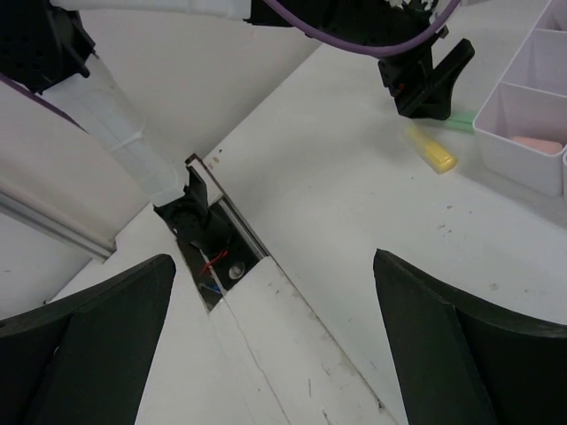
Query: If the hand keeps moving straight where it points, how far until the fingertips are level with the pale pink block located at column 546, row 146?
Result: 19.1 centimetres
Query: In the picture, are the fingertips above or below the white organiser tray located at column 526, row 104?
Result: Below
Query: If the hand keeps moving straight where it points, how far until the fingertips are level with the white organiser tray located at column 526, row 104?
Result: 22.9 centimetres
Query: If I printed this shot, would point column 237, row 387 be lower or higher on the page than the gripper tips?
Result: Lower
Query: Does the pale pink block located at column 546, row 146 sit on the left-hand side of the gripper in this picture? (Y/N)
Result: N
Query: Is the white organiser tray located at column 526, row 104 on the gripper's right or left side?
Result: Right
